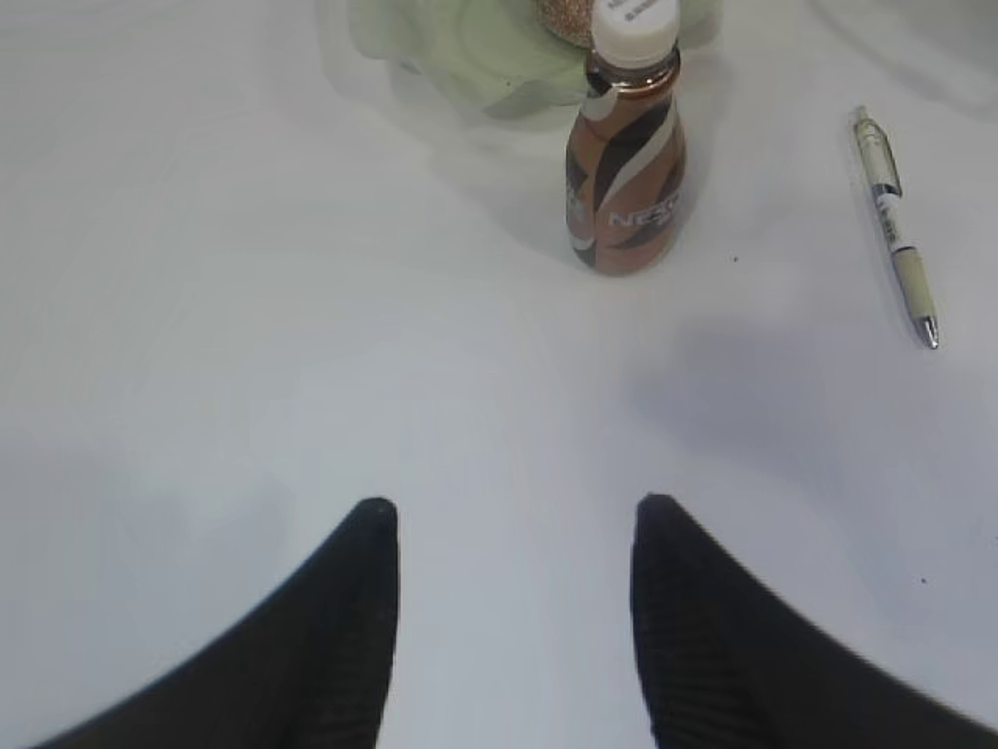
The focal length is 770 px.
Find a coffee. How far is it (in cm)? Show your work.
Position in the image: (627, 169)
Opposite edges: (568, 138), (683, 138)
Apparent size = 683 - 568 = 115 px
Actual size ≈ 5.0 cm
Distance = focal length * actual size / apparent size = 770 * 5.0 / 115 = 33.5 cm
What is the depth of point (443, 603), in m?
0.369
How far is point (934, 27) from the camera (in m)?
0.460
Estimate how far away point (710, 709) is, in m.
0.081
